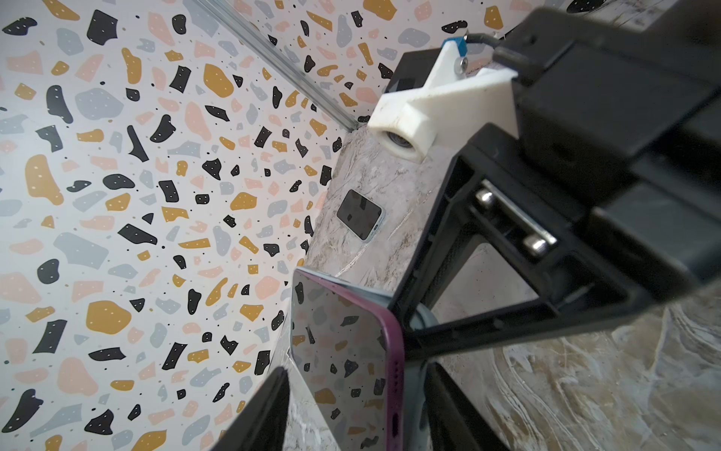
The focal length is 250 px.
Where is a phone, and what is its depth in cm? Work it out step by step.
Pixel: (359, 213)
Opposite edges: (350, 229), (369, 200)
Apparent span = √((369 - 350)² + (229 - 200)²) = 35 px
True span ≈ 7.1 cm
Distance = focal length × true span / apparent span = 250 × 7.1 / 35 = 50.7 cm
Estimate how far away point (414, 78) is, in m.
0.128
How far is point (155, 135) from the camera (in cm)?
50.5
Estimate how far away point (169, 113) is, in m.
0.518
